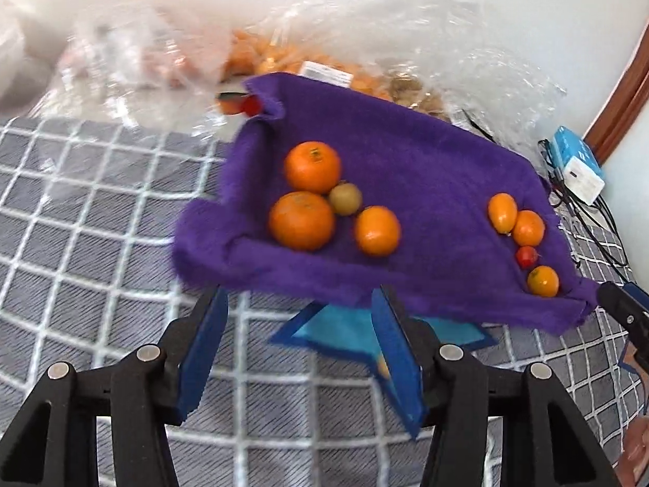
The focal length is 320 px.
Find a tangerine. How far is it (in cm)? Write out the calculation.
Position in the image: (303, 223)
Opposite edges: (269, 218), (335, 223)
Size in the image = sqrt((335 - 269)^2 + (223 - 218)^2) = 66 px
Real size ≈ 4.3 cm
Depth = focal length * real size / size in the image = 320 * 4.3 / 66 = 20.8 cm
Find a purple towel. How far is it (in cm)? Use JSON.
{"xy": [436, 174], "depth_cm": 30.9}
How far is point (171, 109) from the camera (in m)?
0.249
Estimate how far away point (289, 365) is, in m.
0.169
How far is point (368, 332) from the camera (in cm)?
19.5
